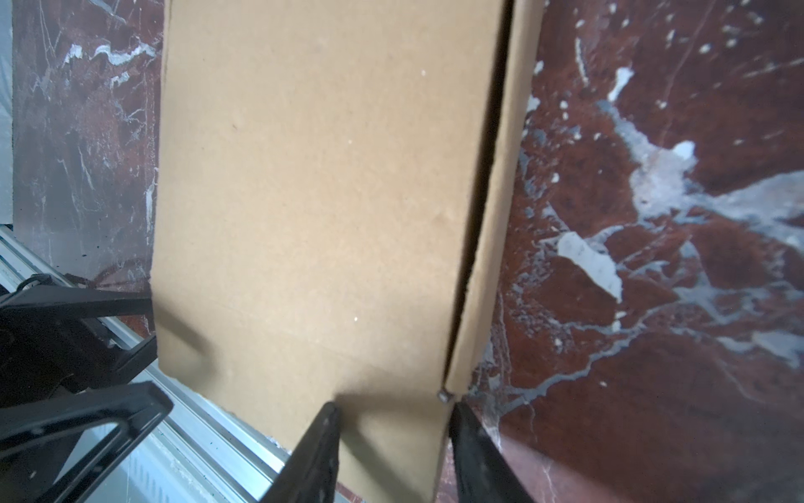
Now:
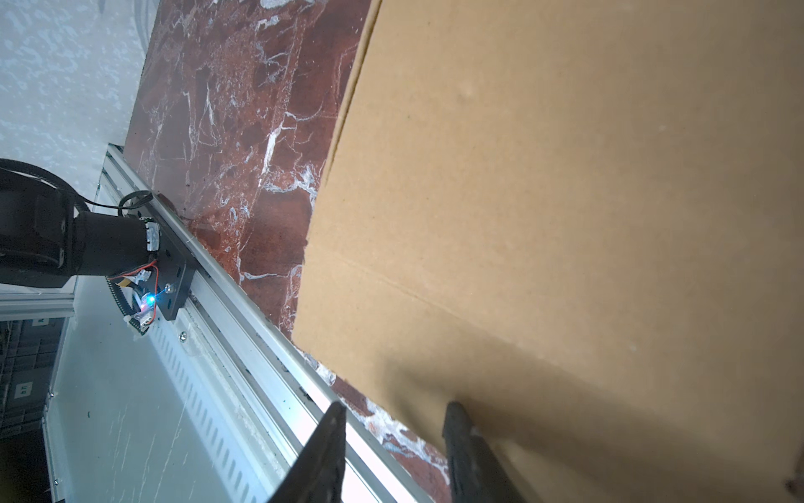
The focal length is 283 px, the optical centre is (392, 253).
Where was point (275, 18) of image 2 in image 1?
[125, 74]
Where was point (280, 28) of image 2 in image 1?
[132, 84]
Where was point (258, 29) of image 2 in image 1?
[113, 87]
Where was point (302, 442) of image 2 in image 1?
[234, 473]
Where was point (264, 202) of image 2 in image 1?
hidden
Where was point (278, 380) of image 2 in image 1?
[202, 426]
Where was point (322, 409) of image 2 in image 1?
[244, 442]
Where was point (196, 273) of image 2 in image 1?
[111, 342]
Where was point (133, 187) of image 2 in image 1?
[32, 268]
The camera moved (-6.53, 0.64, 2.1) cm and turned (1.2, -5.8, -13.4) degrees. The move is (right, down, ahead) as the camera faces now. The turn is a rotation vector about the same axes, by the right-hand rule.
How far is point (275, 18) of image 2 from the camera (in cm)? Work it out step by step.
Match in image 1: (125, 74)
Lens distortion: small, but non-square pixels can throw off triangulation
Depth ≈ 25.4 cm
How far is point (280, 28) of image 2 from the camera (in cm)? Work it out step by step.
Match in image 1: (132, 84)
Lens distortion: small, but non-square pixels can throw off triangulation
Depth ≈ 24.9 cm
